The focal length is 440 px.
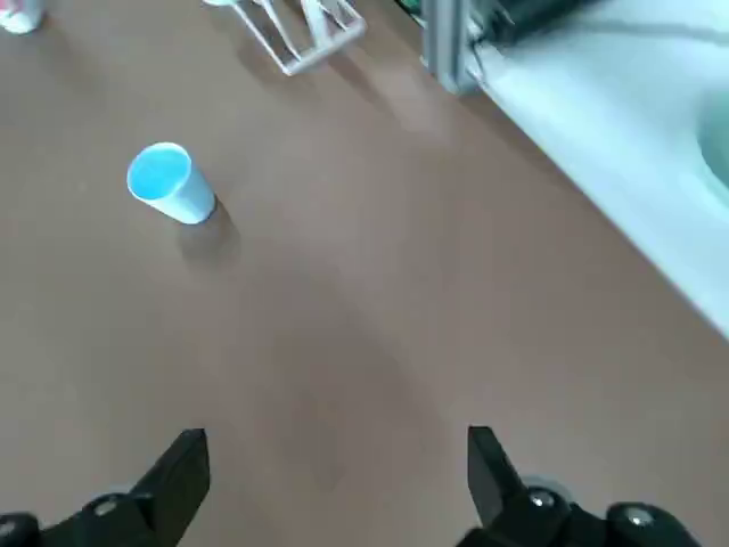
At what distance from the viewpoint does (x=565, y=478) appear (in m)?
0.413

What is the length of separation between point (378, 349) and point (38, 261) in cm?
47.0

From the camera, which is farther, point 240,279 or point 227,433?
point 240,279

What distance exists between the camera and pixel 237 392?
48.5 centimetres

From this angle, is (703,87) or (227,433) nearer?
(227,433)

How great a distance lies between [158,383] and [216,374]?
71mm

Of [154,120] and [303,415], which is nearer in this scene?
[303,415]

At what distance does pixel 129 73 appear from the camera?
26.25 inches

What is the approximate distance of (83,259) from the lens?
571mm

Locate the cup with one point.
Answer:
(169, 184)

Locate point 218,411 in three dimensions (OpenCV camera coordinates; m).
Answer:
(-0.162, 0.150, 0.482)

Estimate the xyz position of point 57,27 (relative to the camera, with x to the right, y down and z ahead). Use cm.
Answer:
(-50.8, -40.8, 72.3)

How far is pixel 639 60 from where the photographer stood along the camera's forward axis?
21.32 inches

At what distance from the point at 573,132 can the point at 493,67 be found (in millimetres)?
137

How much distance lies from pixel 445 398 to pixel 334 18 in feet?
1.799

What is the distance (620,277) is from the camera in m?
0.465

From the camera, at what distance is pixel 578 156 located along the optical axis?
1.684 ft

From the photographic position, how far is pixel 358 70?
604mm
